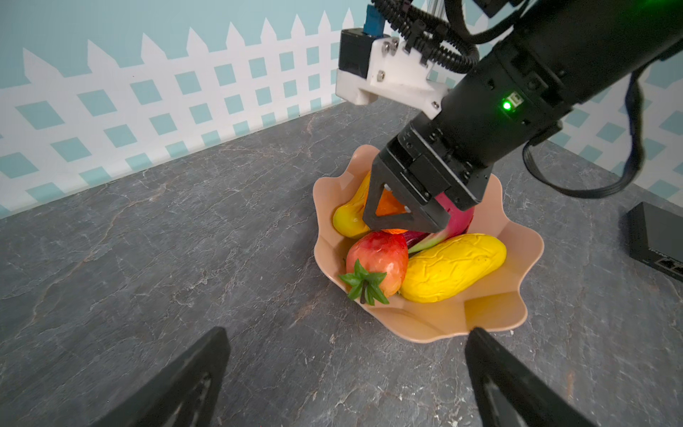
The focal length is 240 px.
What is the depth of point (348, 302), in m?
0.270
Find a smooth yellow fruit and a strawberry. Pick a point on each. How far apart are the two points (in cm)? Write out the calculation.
Smooth yellow fruit: at (351, 218), depth: about 27.0 cm
Strawberry: at (377, 259), depth: about 21.0 cm
Offset in the image plane: about 3.8 cm
Depth offset = 27.0 - 21.0 = 6.0 cm
Distance = sqrt(offset in the image plane^2 + depth offset^2) = sqrt(3.8^2 + 6.0^2) = 7.1 cm
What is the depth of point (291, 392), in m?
0.216
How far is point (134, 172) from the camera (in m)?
0.417
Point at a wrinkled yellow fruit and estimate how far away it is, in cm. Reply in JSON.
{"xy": [454, 266], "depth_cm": 23.4}
